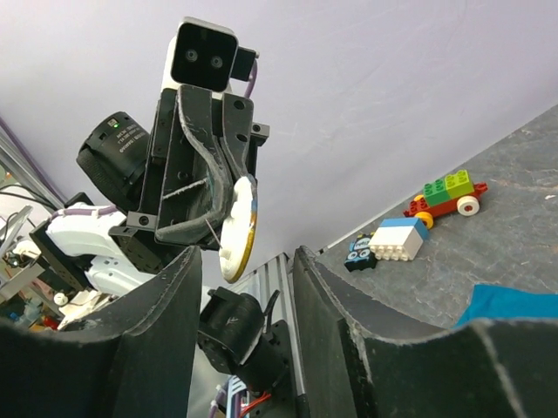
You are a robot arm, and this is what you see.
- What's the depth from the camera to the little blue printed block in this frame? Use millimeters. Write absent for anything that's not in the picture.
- Roughly 617mm.
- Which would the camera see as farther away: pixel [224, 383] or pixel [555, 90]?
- Pixel [555, 90], I'd say.
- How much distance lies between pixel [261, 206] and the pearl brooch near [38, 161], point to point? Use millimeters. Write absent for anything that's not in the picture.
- absent
